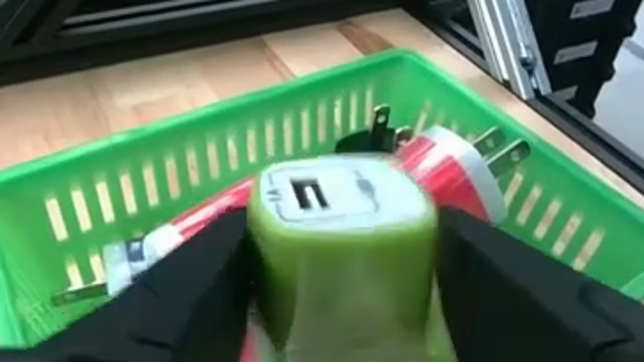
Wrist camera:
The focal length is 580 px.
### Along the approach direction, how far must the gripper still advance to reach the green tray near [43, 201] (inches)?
1.5 in.

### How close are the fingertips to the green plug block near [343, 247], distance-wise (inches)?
1.0 in.

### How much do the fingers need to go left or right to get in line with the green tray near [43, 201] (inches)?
Left: 3.0 in.

